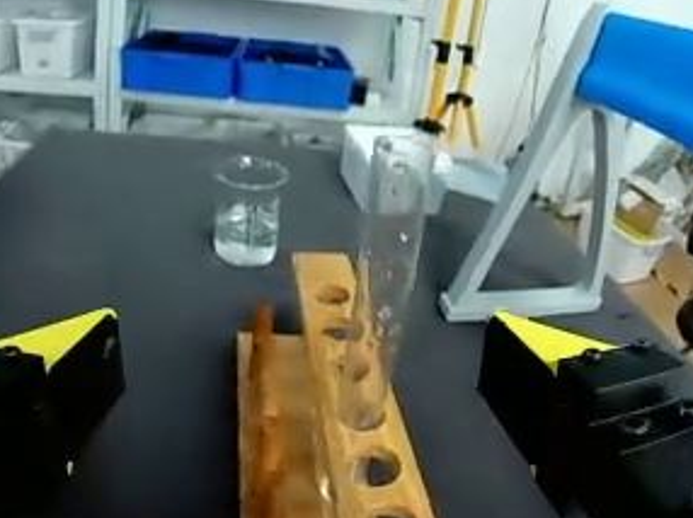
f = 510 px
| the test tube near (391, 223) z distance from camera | 0.17m |
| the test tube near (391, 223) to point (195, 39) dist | 2.20m |
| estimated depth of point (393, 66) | 2.22m |
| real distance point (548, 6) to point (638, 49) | 2.47m |
